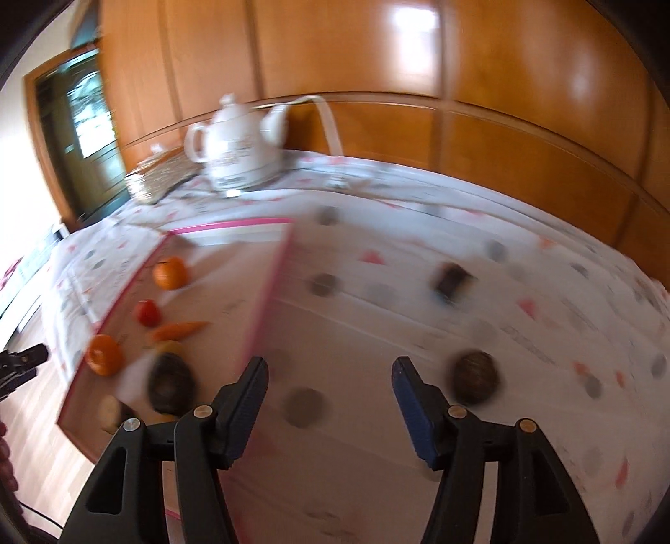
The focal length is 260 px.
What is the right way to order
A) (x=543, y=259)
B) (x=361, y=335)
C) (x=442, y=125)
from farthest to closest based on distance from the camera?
1. (x=442, y=125)
2. (x=543, y=259)
3. (x=361, y=335)

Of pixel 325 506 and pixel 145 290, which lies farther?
pixel 145 290

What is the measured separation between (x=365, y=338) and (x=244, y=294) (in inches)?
4.79

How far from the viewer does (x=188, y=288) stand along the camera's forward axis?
25.3 centimetres

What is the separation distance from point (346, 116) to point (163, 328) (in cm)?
43.5

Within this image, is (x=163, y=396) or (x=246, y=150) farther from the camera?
(x=246, y=150)

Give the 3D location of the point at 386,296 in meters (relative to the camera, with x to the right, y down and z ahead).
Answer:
(0.052, 0.005, 0.233)

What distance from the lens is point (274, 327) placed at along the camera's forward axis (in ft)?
0.698

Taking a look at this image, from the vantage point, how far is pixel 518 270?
0.803 feet

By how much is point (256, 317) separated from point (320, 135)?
0.414 metres

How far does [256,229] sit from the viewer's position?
29.2 cm

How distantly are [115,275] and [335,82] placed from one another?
1.604ft

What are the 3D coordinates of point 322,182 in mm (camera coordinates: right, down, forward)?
(-13, -187, 416)

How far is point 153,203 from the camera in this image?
1.624 ft

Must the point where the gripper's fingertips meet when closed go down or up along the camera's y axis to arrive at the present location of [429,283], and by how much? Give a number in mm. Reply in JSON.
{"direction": "up", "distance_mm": 45}

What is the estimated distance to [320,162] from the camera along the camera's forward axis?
0.443 m

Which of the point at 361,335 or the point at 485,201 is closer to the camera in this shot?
the point at 361,335

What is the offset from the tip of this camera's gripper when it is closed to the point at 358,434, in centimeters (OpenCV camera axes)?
(1.8, 5.7, 2.1)

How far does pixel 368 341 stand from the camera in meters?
0.201

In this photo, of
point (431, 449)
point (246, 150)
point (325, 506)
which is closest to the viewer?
point (431, 449)

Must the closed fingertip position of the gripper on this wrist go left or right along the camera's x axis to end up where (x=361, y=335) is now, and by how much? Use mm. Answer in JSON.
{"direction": "right", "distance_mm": 24}

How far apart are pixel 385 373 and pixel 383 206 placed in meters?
0.208

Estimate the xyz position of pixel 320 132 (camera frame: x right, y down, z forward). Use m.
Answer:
(-0.018, -0.309, 0.435)

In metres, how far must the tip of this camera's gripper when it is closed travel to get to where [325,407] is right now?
0.055

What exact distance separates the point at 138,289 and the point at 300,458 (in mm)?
258

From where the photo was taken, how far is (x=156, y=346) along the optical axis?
0.600 ft

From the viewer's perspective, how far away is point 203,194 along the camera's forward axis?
45.9 centimetres
